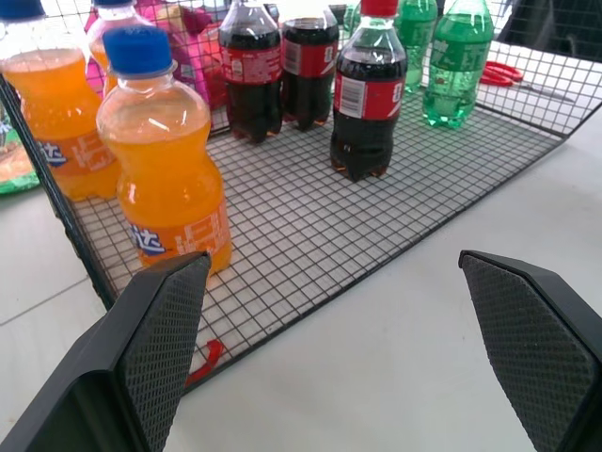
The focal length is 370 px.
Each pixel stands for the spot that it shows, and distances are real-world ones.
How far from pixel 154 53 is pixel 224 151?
0.244 meters

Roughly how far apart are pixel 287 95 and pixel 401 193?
0.172m

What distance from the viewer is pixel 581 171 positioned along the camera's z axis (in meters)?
0.388

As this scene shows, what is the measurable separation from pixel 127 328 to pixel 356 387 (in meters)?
0.176

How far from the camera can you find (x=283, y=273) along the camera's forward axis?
27.7cm

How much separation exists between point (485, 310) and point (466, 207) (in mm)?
265

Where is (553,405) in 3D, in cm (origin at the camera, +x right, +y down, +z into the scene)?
(4.7, 3.3, 6.7)

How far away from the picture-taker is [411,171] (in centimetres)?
38.4

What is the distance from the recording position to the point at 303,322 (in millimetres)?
245

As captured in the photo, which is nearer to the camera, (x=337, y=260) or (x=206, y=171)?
(x=206, y=171)

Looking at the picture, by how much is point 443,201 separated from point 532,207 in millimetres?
82

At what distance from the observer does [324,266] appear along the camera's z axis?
0.283 m

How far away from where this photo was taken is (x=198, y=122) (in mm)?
191

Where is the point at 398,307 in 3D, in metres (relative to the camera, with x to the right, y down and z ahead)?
(0.067, 0.054, 0.254)

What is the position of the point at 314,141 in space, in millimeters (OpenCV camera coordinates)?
(16, -101, 430)

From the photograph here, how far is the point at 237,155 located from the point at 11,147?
0.759ft

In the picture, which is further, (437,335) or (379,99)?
(379,99)

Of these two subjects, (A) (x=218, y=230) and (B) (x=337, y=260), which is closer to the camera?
(A) (x=218, y=230)

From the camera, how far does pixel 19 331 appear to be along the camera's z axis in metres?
0.238

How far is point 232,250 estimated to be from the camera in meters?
0.297

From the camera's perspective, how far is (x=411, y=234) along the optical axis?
31.1 cm

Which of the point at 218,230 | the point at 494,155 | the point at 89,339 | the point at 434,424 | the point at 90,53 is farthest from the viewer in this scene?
the point at 494,155

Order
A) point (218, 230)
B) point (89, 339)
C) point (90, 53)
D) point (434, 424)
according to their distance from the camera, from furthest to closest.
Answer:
1. point (90, 53)
2. point (218, 230)
3. point (434, 424)
4. point (89, 339)
